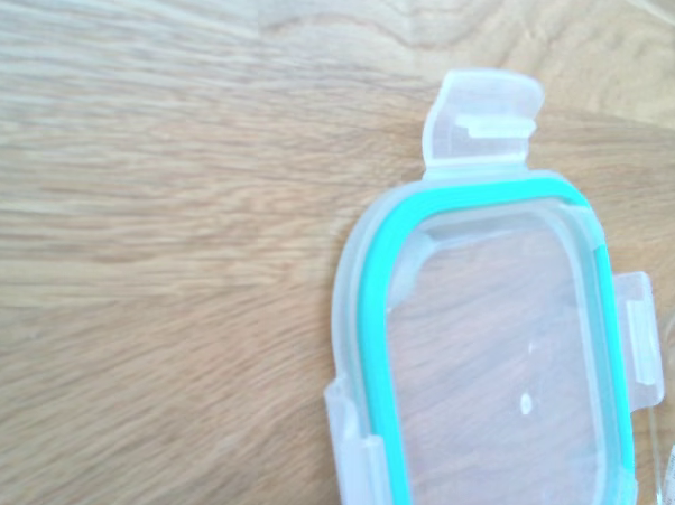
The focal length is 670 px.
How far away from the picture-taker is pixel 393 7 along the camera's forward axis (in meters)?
0.174

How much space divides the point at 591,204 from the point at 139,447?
188 mm

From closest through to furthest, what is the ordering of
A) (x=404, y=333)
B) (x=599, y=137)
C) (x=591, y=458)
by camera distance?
(x=404, y=333) → (x=591, y=458) → (x=599, y=137)

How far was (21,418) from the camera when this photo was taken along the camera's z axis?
0.335 ft

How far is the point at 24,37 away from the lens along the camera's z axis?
0.108m

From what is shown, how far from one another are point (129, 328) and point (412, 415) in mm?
79

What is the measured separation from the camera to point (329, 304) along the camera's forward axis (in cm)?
14.9

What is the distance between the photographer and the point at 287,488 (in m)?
0.136

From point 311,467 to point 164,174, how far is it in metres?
0.067

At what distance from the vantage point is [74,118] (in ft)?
0.368

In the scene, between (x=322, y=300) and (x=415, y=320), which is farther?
(x=415, y=320)

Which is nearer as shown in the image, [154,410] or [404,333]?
[154,410]

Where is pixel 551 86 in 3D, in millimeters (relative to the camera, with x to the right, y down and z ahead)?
(73, -57, 231)

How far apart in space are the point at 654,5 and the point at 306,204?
24.2 cm

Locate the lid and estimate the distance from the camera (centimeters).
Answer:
(498, 354), 19.4 centimeters

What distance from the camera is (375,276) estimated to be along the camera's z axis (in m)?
0.151

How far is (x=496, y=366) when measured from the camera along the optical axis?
0.193m

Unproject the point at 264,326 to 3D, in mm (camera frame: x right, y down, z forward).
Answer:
(-15, 15, 136)
